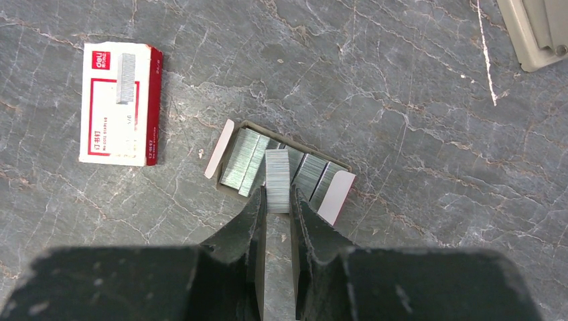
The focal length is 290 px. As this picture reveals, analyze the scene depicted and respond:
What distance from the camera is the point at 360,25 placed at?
17.7cm

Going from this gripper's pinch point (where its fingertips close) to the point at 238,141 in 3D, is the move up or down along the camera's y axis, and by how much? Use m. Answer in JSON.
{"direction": "up", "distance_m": 0.028}

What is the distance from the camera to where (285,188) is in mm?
147

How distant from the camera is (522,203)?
0.605ft

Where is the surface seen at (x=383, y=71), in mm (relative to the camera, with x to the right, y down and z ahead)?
(62, -56, 179)

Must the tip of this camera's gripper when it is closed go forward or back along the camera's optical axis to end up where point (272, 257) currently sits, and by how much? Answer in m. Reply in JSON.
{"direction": "forward", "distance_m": 0.031}

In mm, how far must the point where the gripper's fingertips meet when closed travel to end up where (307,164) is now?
29

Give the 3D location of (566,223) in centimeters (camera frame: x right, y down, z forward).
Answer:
(18.4, 4.0, 18.6)

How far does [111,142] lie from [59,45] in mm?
72

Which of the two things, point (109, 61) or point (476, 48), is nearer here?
point (109, 61)

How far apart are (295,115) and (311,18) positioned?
6.0cm

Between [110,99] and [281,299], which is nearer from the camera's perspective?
[110,99]

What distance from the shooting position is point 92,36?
0.173 m

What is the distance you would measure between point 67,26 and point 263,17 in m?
0.118

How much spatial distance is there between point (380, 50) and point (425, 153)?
7.0 centimetres

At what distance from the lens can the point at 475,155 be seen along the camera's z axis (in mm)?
182

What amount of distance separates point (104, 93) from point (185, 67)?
47 mm

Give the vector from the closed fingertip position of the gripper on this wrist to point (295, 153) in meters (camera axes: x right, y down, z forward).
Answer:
(0.009, -0.022, 0.023)

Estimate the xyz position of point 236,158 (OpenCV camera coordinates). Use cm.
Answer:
(-2.6, -0.2, 16.5)

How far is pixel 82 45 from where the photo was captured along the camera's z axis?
17.3 centimetres

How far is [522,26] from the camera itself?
17.2 cm

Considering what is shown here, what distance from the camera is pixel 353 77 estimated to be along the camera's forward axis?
7.02 inches

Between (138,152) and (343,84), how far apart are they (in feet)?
0.417

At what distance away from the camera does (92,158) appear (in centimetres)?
16.1
